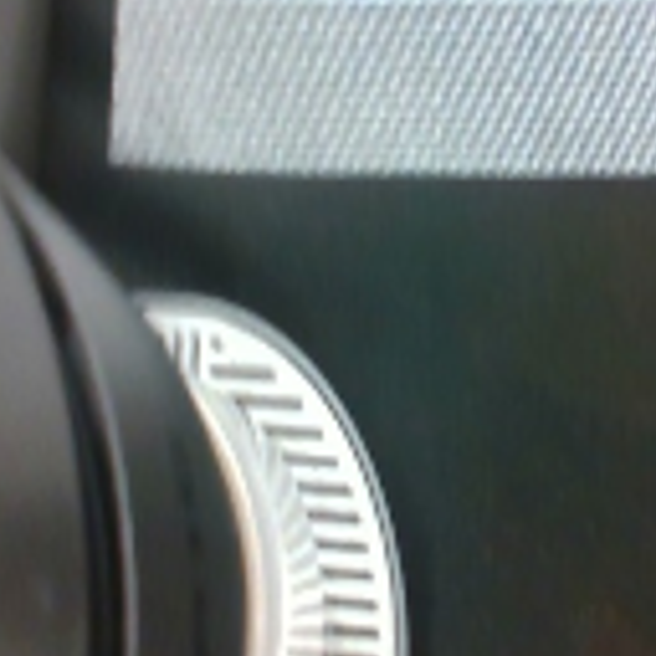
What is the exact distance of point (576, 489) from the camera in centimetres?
41.0

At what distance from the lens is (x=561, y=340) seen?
416 millimetres

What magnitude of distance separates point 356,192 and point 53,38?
111 millimetres

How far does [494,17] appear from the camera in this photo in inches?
17.07

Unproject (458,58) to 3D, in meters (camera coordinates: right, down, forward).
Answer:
(0.045, -0.062, 0.433)

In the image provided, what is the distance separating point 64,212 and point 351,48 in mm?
104

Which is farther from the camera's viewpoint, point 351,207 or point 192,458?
point 351,207

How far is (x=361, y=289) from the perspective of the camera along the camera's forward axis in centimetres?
42.7

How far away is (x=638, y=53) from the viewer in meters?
0.426

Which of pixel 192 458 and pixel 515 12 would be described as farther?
pixel 515 12

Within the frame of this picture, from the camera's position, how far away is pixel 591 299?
0.417 m

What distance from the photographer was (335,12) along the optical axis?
44.1cm

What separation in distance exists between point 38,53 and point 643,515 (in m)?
0.225

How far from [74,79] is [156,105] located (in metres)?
0.029

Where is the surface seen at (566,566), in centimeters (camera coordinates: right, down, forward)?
(7.8, 5.2, 40.8)

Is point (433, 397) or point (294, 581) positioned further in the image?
point (433, 397)

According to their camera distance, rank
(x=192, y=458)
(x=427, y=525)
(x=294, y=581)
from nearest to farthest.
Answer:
(x=192, y=458) < (x=294, y=581) < (x=427, y=525)

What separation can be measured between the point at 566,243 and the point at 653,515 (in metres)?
0.067

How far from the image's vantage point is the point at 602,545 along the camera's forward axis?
0.407 metres

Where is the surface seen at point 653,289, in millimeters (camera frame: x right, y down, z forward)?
(109, -9, 415)

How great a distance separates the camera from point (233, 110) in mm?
440

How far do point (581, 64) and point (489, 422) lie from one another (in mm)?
89

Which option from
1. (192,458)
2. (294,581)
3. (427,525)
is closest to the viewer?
(192,458)
